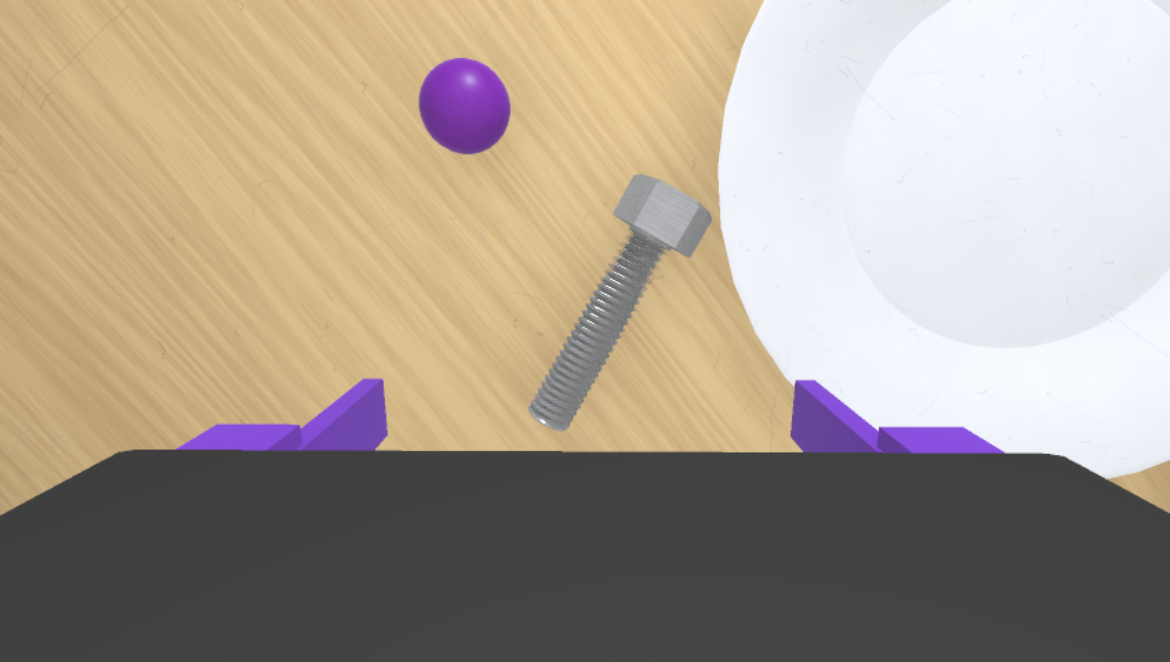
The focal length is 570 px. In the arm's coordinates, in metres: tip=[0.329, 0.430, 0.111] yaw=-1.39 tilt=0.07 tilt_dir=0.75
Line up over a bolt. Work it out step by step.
Bolt: pixel (616, 298)
Spot straight below the gripper: (597, 339)
Offset right in the image ~ 0.008 m
Offset up in the image ~ 0.017 m
Image right, in the arm's axes = (cos(yaw), sin(yaw)) = (cos(-1.39), sin(-1.39)) = (0.180, -0.984)
Image up, in the arm's axes = (-sin(yaw), cos(yaw)) = (0.984, 0.180)
Move = offset right * image right + offset up * image up = 0.008 * (0.180, -0.984) + 0.017 * (0.984, 0.180) = (0.018, -0.005) m
Goal = tip + move = (0.329, 0.430) + (0.018, -0.005) = (0.347, 0.425) m
Length of the move = sqrt(0.018**2 + (-0.005)**2) = 0.019 m
Lined up already (within 0.02 m)? 0.019 < 0.02, so yes
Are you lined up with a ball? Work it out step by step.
Ball: pixel (464, 105)
Spot straight below the gripper: (597, 339)
Offset right in the image ~ -0.048 m
Offset up in the image ~ 0.088 m
Image right, in the arm's axes = (cos(yaw), sin(yaw)) = (cos(-1.39), sin(-1.39)) = (0.180, -0.984)
Image up, in the arm's axes = (-sin(yaw), cos(yaw)) = (0.984, 0.180)
Move = offset right * image right + offset up * image up = -0.048 * (0.180, -0.984) + 0.088 * (0.984, 0.180) = (0.078, 0.063) m
Goal = tip + move = (0.329, 0.430) + (0.078, 0.063) = (0.407, 0.493) m
Length of the move = sqrt(0.078**2 + 0.063**2) = 0.100 m
Lined up (within 0.02 m)? 0.100 >= 0.02, so no
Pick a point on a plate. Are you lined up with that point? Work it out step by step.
Plate: pixel (962, 215)
Spot straight below the gripper: (597, 339)
Offset right in the image ~ 0.149 m
Offset up in the image ~ 0.050 m
Image right, in the arm's axes = (cos(yaw), sin(yaw)) = (cos(-1.39), sin(-1.39)) = (0.180, -0.984)
Image up, in the arm's axes = (-sin(yaw), cos(yaw)) = (0.984, 0.180)
Move = offset right * image right + offset up * image up = 0.149 * (0.180, -0.984) + 0.050 * (0.984, 0.180) = (0.076, -0.138) m
Goal = tip + move = (0.329, 0.430) + (0.076, -0.138) = (0.405, 0.292) m
Length of the move = sqrt(0.076**2 + (-0.138)**2) = 0.158 m
Lined up (within 0.02 m)? 0.158 >= 0.02, so no
